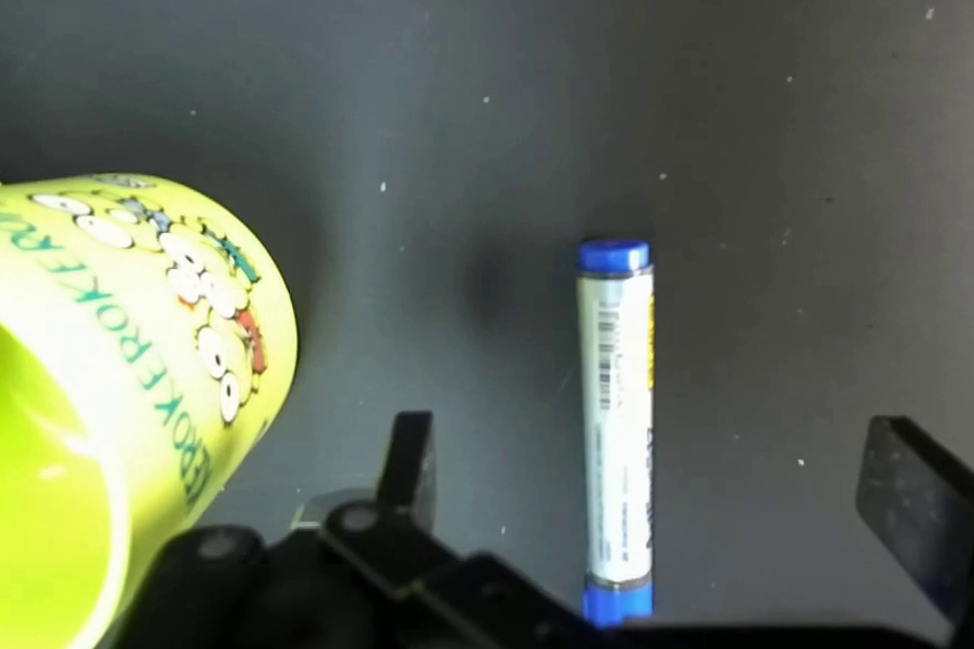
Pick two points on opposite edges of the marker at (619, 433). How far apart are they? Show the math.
Physical size ≈ 1.7 cm
Edge pixels: (584, 433), (653, 433)
Size in pixels = 653 - 584 = 69 px
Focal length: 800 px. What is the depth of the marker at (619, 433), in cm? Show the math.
Depth = focal length · physical size / size in pixels = 800 · 1.7 / 69 = 19.7 cm
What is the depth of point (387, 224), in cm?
20.5
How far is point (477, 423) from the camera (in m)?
0.221
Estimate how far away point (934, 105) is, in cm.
19.2
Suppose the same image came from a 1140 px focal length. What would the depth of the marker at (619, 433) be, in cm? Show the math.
Depth = focal length · physical size / size in pixels = 1140 · 1.7 / 69 = 28.1 cm
